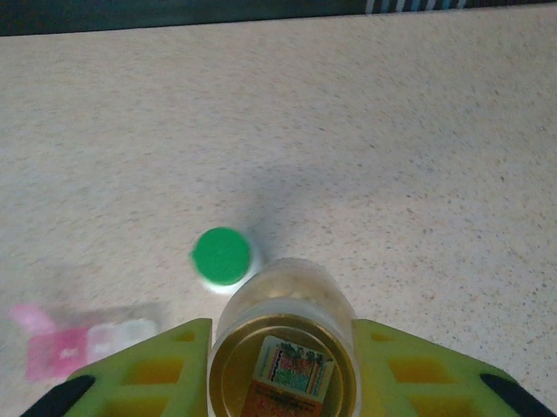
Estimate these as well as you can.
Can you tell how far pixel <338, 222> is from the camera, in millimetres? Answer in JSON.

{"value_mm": 346}

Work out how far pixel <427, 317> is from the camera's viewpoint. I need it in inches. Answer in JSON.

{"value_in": 12.3}

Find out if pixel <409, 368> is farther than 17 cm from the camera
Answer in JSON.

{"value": false}

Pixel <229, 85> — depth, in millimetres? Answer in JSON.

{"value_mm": 405}

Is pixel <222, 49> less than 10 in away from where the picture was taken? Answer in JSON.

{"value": false}

